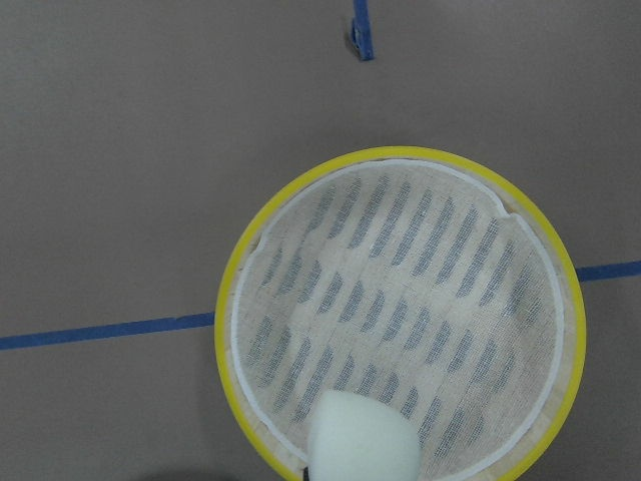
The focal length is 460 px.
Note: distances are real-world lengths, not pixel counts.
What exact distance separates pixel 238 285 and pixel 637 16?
33.0 centimetres

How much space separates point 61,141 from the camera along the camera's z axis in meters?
0.367

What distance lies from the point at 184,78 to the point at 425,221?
0.209m

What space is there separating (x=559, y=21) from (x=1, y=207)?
0.447 meters

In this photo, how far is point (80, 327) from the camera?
1.208 feet

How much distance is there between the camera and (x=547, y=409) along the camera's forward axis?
0.934ft

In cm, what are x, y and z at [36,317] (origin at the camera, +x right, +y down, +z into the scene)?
(-22.8, 6.0, 37.2)

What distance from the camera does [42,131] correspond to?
14.50 inches

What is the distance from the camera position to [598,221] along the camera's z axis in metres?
0.319

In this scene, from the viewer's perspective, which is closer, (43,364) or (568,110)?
(568,110)

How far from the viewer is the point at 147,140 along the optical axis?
35.7 cm

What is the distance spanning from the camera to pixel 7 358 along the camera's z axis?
14.75 inches

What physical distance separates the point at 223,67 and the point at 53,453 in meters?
0.331

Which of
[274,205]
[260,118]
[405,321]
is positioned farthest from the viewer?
[260,118]

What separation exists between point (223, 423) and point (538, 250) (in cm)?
25.4

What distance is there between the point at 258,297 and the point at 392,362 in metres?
0.101

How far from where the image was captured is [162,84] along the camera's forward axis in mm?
354

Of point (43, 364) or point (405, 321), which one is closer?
point (405, 321)

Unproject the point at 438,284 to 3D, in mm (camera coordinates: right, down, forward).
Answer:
(79, 28, 312)

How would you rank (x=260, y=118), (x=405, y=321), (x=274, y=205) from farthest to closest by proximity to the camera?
(x=260, y=118) → (x=405, y=321) → (x=274, y=205)

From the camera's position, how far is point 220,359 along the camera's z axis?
0.299 m

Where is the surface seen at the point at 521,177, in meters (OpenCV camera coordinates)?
(0.140, -0.045, 0.325)
